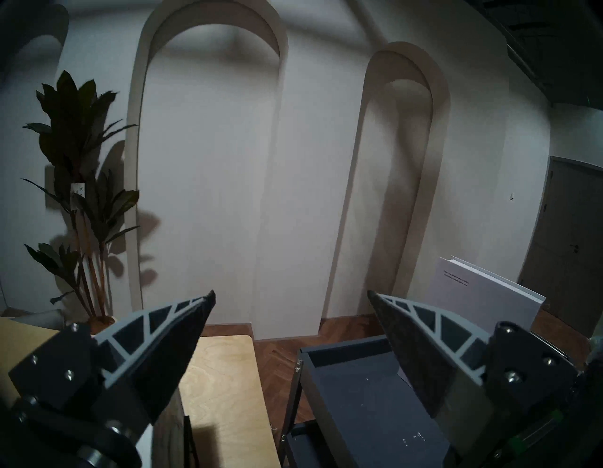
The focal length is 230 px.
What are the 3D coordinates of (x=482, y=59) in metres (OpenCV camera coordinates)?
(1.645, -1.530, 1.548)

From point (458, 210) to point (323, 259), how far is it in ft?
4.28

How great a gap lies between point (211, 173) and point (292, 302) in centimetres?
102.4

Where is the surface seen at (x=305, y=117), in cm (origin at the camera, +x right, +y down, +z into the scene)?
(5.3, -66.8, 129.3)

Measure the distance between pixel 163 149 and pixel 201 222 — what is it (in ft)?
1.62

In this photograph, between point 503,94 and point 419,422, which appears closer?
point 419,422

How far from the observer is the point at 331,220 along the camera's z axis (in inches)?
59.98

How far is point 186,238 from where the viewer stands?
4.833 feet

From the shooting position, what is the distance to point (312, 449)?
464 millimetres

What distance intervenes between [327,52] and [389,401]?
1604 mm

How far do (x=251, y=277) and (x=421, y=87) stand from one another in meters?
2.01

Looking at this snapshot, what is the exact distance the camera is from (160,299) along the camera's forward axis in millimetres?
1537

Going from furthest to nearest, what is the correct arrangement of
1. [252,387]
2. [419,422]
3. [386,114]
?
[386,114], [252,387], [419,422]

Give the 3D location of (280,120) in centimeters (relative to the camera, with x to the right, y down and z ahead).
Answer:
(-9.3, -63.3, 125.8)

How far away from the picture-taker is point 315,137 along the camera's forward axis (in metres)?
1.34

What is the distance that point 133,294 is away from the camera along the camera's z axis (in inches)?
52.08

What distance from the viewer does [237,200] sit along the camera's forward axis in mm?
1495

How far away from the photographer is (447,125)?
1600mm

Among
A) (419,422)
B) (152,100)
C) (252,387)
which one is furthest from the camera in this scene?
(152,100)

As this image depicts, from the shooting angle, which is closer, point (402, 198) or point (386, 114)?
point (386, 114)

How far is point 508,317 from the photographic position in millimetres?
267

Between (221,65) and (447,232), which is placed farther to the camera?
(447,232)

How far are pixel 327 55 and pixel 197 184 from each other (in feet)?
3.60
